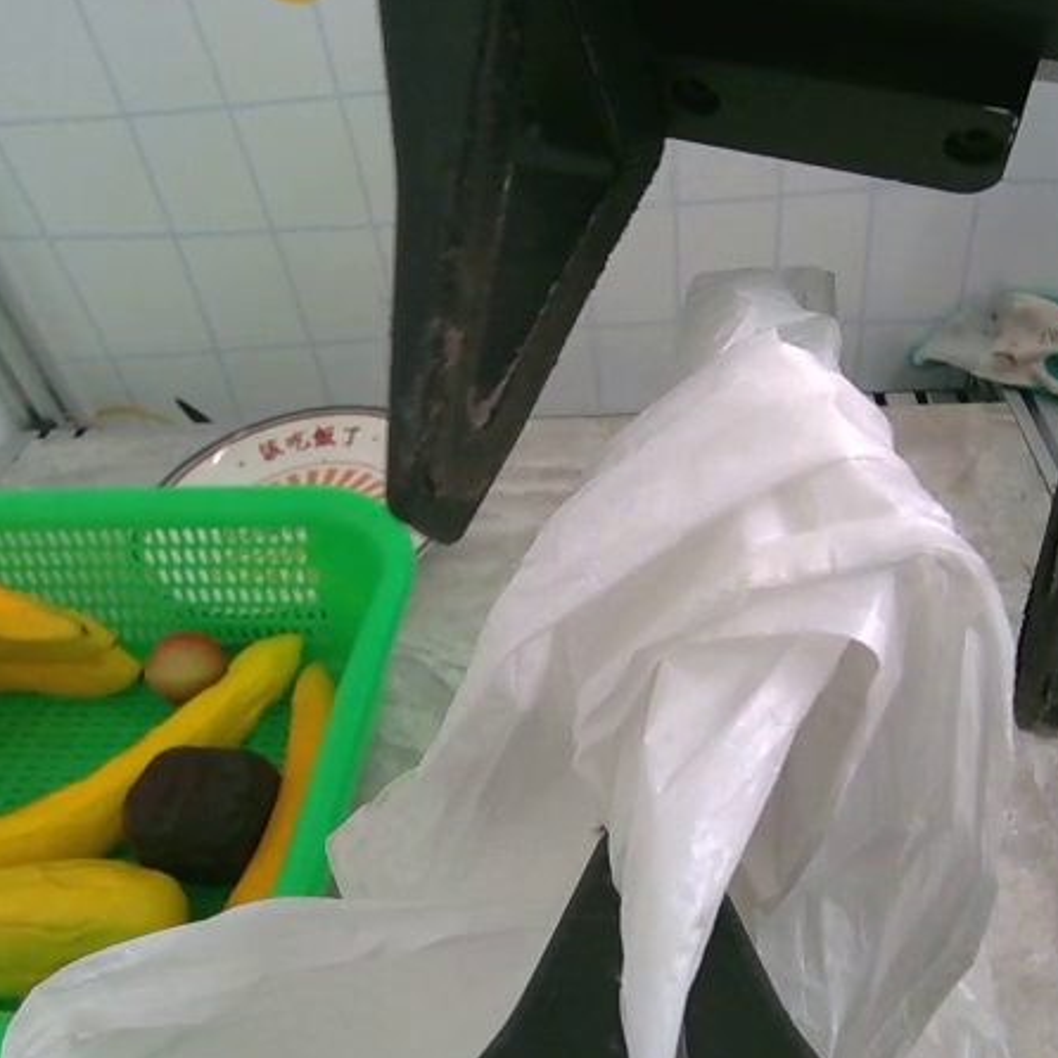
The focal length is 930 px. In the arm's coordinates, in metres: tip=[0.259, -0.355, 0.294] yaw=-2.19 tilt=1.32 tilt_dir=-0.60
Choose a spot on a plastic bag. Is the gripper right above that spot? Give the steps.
Plastic bag: pixel (741, 663)
Where the gripper would land: (648, 879)
Offset right in the picture ≈ 0.010 m
Offset up in the picture ≈ 0.006 m
Picture right, in the arm's axes = (cos(yaw), sin(yaw)) = (cos(-2.19), sin(-2.19)) = (-0.580, -0.814)
Picture up, in the arm's axes = (-sin(yaw), cos(yaw)) = (0.814, -0.580)
Move = offset right * picture right + offset up * picture up = 0.010 * (-0.580, -0.814) + 0.006 * (0.814, -0.580) = (-0.001, -0.012) m
Target = tip + move = (0.259, -0.355) + (-0.001, -0.012) = (0.258, -0.367) m
Distance to move = sqrt((-0.001)^2 + (-0.012)^2) = 0.012 m
Lined up (within 0.02 m)? 0.012 < 0.02, so yes
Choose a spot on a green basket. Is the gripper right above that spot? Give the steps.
Green basket: pixel (240, 565)
Where the gripper would land: (648, 879)
Offset right in the picture ≈ -0.217 m
Offset up in the picture ≈ 0.299 m
Picture right, in the arm's axes = (cos(yaw), sin(yaw)) = (cos(-2.19), sin(-2.19)) = (-0.580, -0.814)
Picture up, in the arm's axes = (-sin(yaw), cos(yaw)) = (0.814, -0.580)
Move = offset right * picture right + offset up * picture up = -0.217 * (-0.580, -0.814) + 0.299 * (0.814, -0.580) = (0.369, 0.003) m
Target = tip + move = (0.259, -0.355) + (0.369, 0.003) = (0.628, -0.352) m
Distance to move = sqrt(0.369^2 + 0.003^2) = 0.369 m
Lined up (within 0.02 m)? 0.369 >= 0.02, so no
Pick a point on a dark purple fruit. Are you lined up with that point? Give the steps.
Dark purple fruit: pixel (198, 810)
Where the gripper would land: (648, 879)
Offset right in the picture ≈ -0.194 m
Offset up in the picture ≈ 0.162 m
Picture right, in the arm's axes = (cos(yaw), sin(yaw)) = (cos(-2.19), sin(-2.19)) = (-0.580, -0.814)
Picture up, in the arm's axes = (-sin(yaw), cos(yaw)) = (0.814, -0.580)
Move = offset right * picture right + offset up * picture up = -0.194 * (-0.580, -0.814) + 0.162 * (0.814, -0.580) = (0.244, 0.064) m
Target = tip + move = (0.259, -0.355) + (0.244, 0.064) = (0.503, -0.291) m
Distance to move = sqrt(0.244^2 + 0.064^2) = 0.252 m
Lined up (within 0.02 m)? 0.252 >= 0.02, so no
